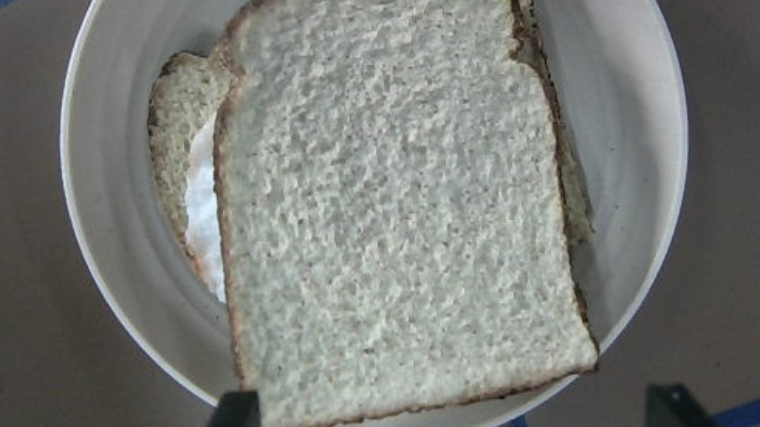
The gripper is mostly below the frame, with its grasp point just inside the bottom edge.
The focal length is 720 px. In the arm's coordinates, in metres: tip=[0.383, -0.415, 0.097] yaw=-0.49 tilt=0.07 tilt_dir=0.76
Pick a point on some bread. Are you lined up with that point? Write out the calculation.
Bread: at (390, 209)
Going straight down, the gripper lands at: (433, 338)
Error right in the image ~ -0.011 m
Error up in the image ~ 0.038 m
Image right, in the arm's axes = (cos(yaw), sin(yaw)) = (cos(-0.49), sin(-0.49)) = (0.882, -0.471)
Image up, in the arm's axes = (-sin(yaw), cos(yaw)) = (0.471, 0.882)
Move = error right * image right + error up * image up = -0.011 * (0.882, -0.471) + 0.038 * (0.471, 0.882) = (0.008, 0.039) m
Target = tip + move = (0.383, -0.415) + (0.008, 0.039) = (0.391, -0.376) m
Distance to move = sqrt(0.008**2 + 0.039**2) = 0.040 m
Lined up (within 0.02 m)? 0.040 >= 0.02, so no
